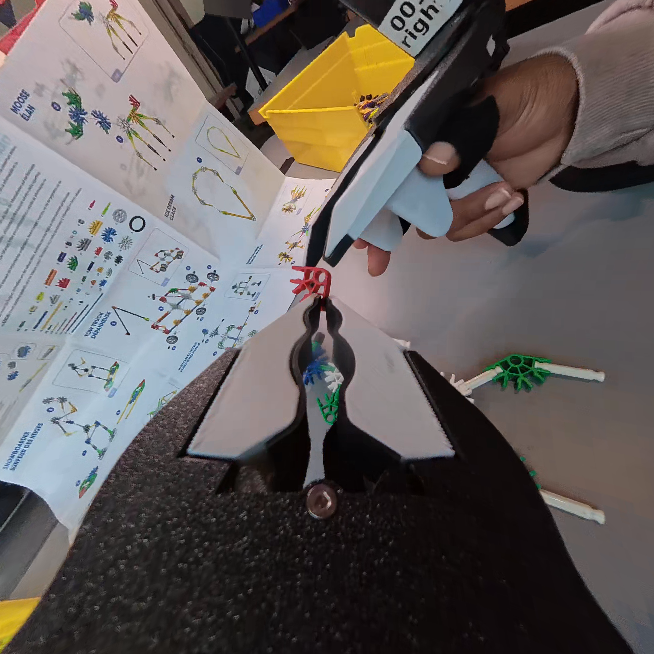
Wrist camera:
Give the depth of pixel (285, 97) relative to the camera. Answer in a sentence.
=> The image puts pixel (285, 97) at a depth of 19 in.
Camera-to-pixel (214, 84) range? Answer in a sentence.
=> The distance between the lens and pixel (214, 84) is 128 in.
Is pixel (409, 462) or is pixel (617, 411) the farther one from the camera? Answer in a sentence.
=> Between pixel (409, 462) and pixel (617, 411), the object deeper in the scene is pixel (617, 411).
